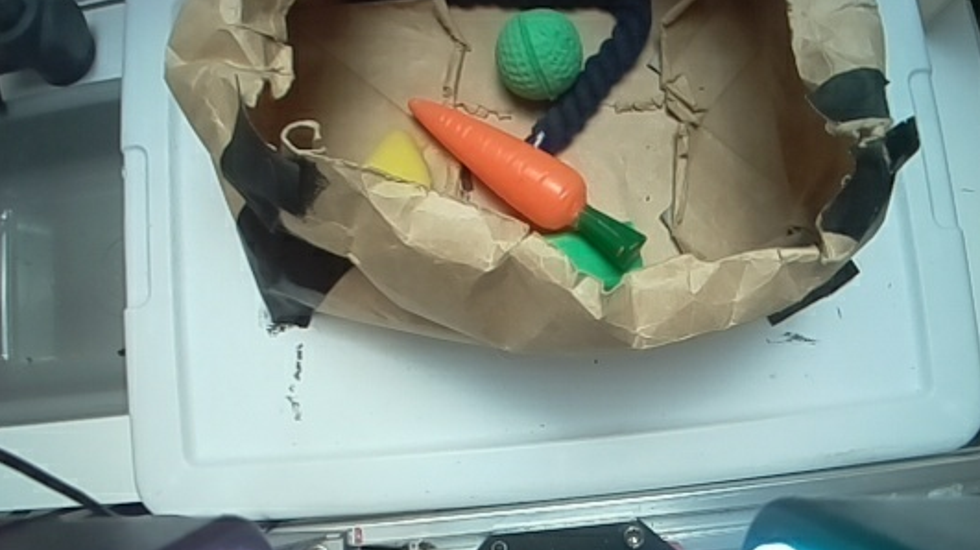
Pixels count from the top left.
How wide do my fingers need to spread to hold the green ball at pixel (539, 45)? Approximately 3.8 cm
